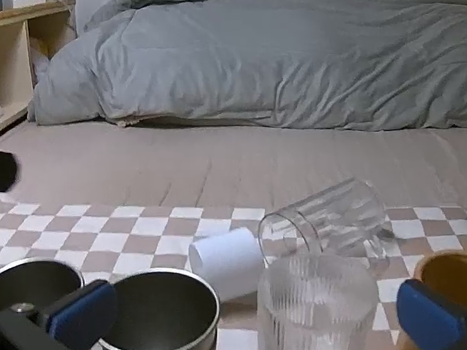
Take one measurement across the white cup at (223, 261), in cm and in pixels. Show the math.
Actual size: about 6.3 cm
Opposite edges: (215, 236), (235, 299)
Apparent size = sqrt((235 - 215)^2 + (299 - 236)^2) = 66 px
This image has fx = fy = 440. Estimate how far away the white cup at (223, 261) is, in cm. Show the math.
Distance = focal length * actual size / apparent size = 440 * 6.3 / 66 = 42.0 cm
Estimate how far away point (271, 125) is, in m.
1.122
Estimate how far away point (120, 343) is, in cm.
27.8
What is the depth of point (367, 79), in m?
1.111
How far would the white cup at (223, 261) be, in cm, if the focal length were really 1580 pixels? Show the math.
Distance = focal length * actual size / apparent size = 1580 * 6.3 / 66 = 150.8 cm
